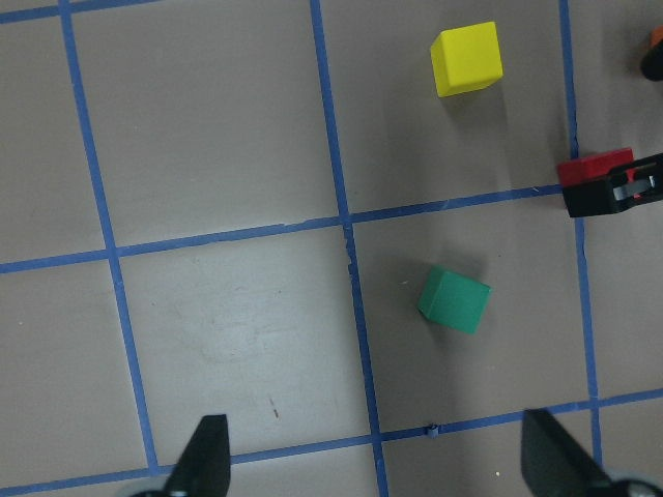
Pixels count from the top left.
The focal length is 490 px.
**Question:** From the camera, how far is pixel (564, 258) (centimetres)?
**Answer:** ~50.1 cm

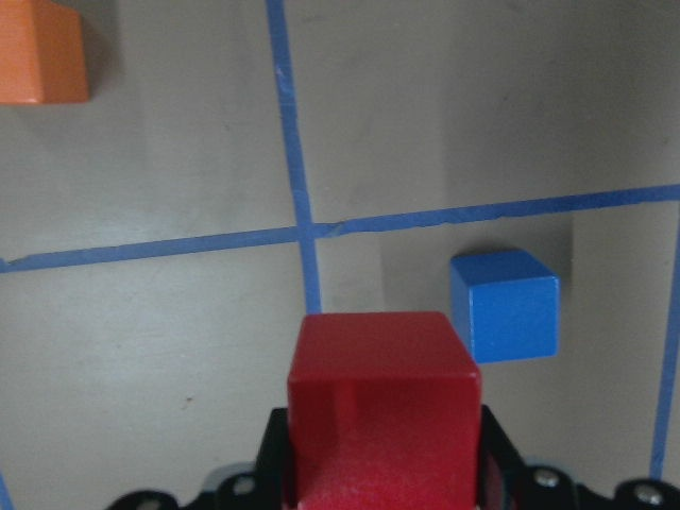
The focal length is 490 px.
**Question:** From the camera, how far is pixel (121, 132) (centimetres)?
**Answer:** ~28.5 cm

